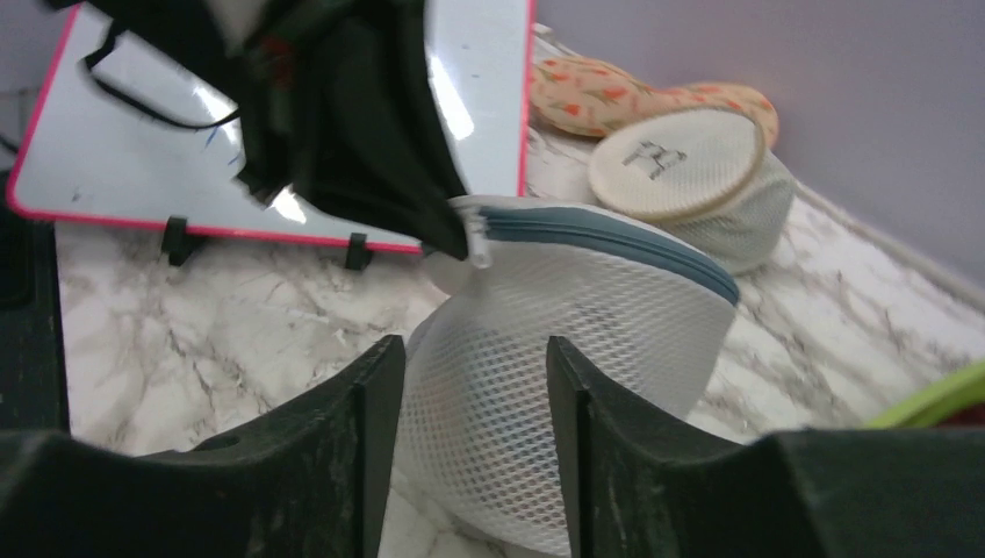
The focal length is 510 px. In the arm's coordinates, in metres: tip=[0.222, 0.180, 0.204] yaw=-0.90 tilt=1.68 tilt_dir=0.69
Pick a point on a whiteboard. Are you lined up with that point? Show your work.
Whiteboard: at (110, 169)
Where the gripper would land, going straight down: (457, 468)
Offset right in the picture ≈ -0.297 m
Offset up in the picture ≈ 0.273 m
Picture right, in the arm's axes = (cos(yaw), sin(yaw)) = (cos(-0.90), sin(-0.90)) = (0.622, -0.783)
Picture up, in the arm's axes = (-sin(yaw), cos(yaw)) = (0.783, 0.622)
Move = offset right × picture right + offset up × picture up = -0.297 × (0.622, -0.783) + 0.273 × (0.783, 0.622) = (0.029, 0.402) m
New position = tip + move = (0.222, 0.180) + (0.029, 0.402) = (0.251, 0.582) m
Distance to move = √(0.029² + 0.402²) = 0.403 m
Lined up (within 0.02 m)? 0.403 ≥ 0.02, so no
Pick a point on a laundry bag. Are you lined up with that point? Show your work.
Laundry bag: at (685, 171)
Where the gripper would land, going straight down: (457, 468)
Offset right in the picture ≈ 0.187 m
Offset up in the picture ≈ 0.286 m
Picture right, in the arm's axes = (cos(yaw), sin(yaw)) = (cos(-0.90), sin(-0.90)) = (0.622, -0.783)
Picture up, in the arm's axes = (-sin(yaw), cos(yaw)) = (0.783, 0.622)
Move = offset right × picture right + offset up × picture up = 0.187 × (0.622, -0.783) + 0.286 × (0.783, 0.622) = (0.340, 0.031) m
New position = tip + move = (0.222, 0.180) + (0.340, 0.031) = (0.562, 0.211) m
Distance to move = √(0.340² + 0.031²) = 0.341 m
Lined up (within 0.02 m)? 0.341 ≥ 0.02, so no
